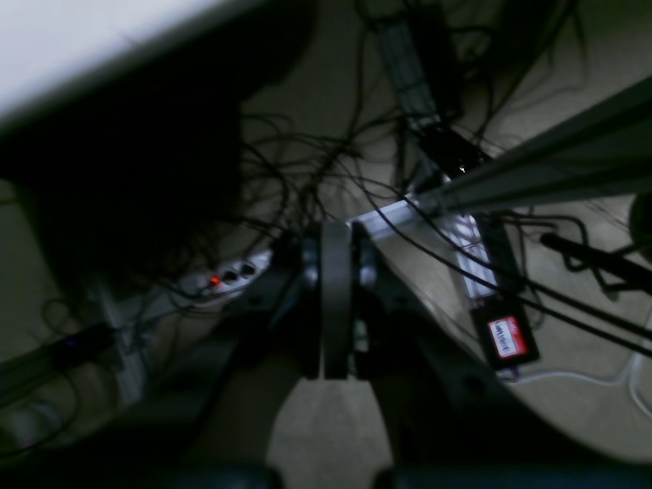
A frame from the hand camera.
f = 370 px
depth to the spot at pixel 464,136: 74 centimeters
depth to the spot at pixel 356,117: 75 centimeters
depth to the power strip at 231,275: 78 centimeters
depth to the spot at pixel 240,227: 80 centimeters
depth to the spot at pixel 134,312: 85 centimeters
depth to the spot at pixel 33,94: 12 centimeters
